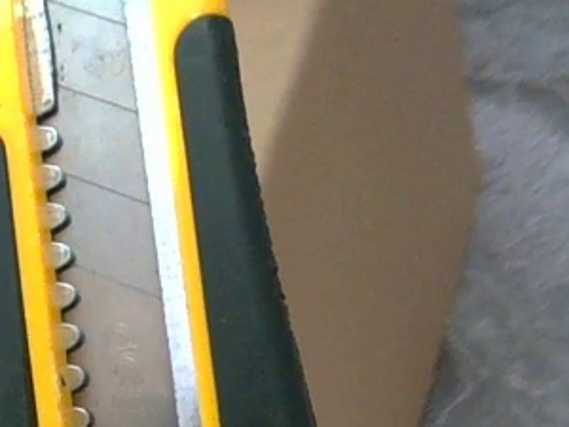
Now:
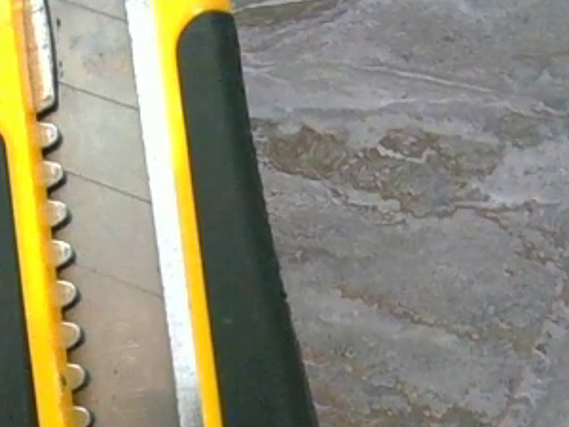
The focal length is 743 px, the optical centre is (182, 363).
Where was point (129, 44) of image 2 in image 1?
moved
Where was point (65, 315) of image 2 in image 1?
moved
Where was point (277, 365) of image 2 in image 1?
moved
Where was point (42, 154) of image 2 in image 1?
moved
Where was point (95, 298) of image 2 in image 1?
moved
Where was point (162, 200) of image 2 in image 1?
moved
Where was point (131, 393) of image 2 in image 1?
moved
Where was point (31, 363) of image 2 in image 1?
moved
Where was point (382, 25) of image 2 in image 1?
out of view
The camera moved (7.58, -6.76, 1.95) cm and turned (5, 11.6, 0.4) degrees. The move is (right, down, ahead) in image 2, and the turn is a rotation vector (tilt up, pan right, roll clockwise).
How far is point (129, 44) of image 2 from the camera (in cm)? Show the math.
In image 1: it moved, so can't triangulate
Estimated depth ≈ 7.7 cm
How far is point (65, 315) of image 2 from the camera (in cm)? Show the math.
In image 1: it moved, so can't triangulate
Estimated depth ≈ 7.7 cm
